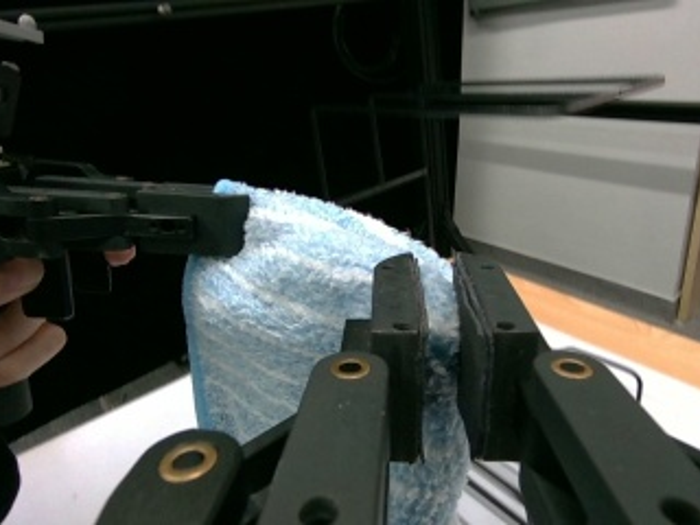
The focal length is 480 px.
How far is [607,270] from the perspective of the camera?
1.495 m

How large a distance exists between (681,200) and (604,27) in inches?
20.39

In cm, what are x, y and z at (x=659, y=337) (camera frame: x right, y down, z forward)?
(32.6, 8.0, 47.2)

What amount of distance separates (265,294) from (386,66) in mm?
1492

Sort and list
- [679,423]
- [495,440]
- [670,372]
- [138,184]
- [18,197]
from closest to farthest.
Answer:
[495,440] → [18,197] → [138,184] → [679,423] → [670,372]

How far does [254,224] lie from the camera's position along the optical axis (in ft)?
0.607

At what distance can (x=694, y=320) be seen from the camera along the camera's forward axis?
4.473 ft

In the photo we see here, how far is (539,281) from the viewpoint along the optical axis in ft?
5.613

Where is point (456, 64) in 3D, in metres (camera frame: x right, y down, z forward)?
(0.339, -0.632, 1.486)

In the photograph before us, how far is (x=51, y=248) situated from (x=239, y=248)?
0.061 metres

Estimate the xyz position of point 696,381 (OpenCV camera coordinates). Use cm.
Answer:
(32.0, 11.0, 40.9)

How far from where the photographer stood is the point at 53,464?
43.3 cm

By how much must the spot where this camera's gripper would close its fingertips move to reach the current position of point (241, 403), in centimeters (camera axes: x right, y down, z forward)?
(-5.5, 4.1, 5.4)

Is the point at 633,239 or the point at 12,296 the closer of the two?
the point at 12,296

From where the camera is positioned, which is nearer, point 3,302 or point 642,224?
point 3,302

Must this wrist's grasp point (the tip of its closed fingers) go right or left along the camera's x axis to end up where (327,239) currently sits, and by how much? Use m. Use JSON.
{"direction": "left", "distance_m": 0.026}

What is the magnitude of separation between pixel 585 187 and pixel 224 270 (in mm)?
1524

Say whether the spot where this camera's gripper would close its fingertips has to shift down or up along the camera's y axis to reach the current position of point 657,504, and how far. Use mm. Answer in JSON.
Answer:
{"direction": "down", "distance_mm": 17}

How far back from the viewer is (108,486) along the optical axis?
1.314ft

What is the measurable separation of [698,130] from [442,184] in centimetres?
72.1

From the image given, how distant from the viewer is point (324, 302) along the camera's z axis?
0.138 metres

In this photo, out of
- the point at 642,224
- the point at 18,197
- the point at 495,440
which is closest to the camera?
the point at 495,440

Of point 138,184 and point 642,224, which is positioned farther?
point 642,224

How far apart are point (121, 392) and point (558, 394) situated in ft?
5.345

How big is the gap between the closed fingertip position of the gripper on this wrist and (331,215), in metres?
0.069

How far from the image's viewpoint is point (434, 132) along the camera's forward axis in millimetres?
1500

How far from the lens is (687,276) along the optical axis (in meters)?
1.302
